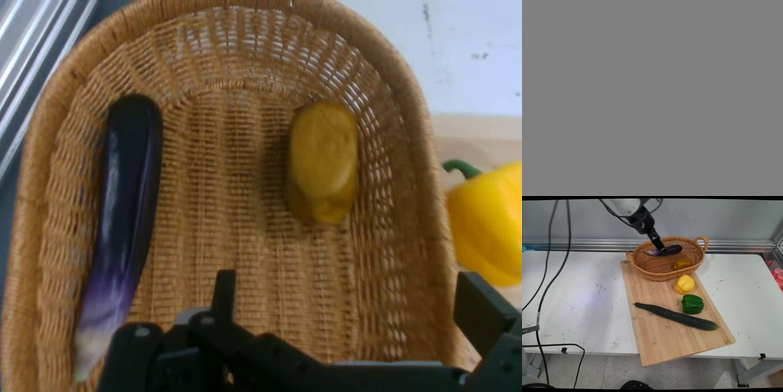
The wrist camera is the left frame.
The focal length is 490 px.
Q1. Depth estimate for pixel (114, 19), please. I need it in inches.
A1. about 13.6 inches

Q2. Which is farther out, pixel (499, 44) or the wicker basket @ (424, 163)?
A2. pixel (499, 44)

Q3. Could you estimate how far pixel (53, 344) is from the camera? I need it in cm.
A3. about 30.8 centimeters

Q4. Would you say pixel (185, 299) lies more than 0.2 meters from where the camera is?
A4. yes

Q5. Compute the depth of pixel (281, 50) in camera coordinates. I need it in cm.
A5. about 39.2 centimeters

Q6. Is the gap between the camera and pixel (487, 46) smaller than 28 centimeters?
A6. no

